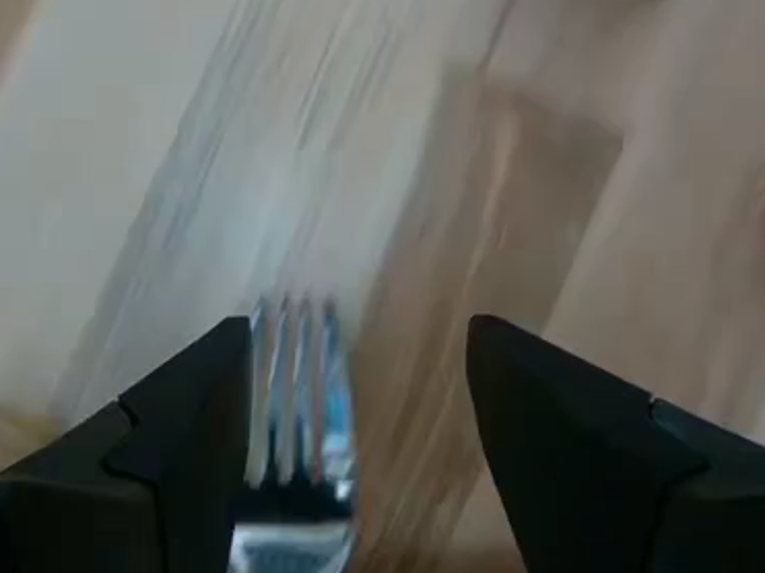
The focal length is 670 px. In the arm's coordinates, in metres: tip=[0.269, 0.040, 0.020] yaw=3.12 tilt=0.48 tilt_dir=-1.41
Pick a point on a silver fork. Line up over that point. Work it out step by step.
Silver fork: pixel (297, 454)
Going straight down, the gripper lands at: (362, 340)
Gap right in the picture ≈ -0.014 m
Gap up in the picture ≈ -0.022 m
Picture right, in the arm's axes = (cos(yaw), sin(yaw)) = (cos(3.12), sin(3.12)) = (-1.000, 0.022)
Picture up, in the arm's axes = (-sin(yaw), cos(yaw)) = (-0.022, -1.000)
Move = gap right × picture right + gap up × picture up = -0.014 × (-1.000, 0.022) + (-0.022) × (-0.022, -1.000) = (0.014, 0.022) m
Target = tip + move = (0.269, 0.040) + (0.014, 0.022) = (0.283, 0.062) m
Length of the move = √(0.014² + 0.022²) = 0.026 m
Lined up already (within 0.02 m)? 0.026 ≥ 0.02, so no
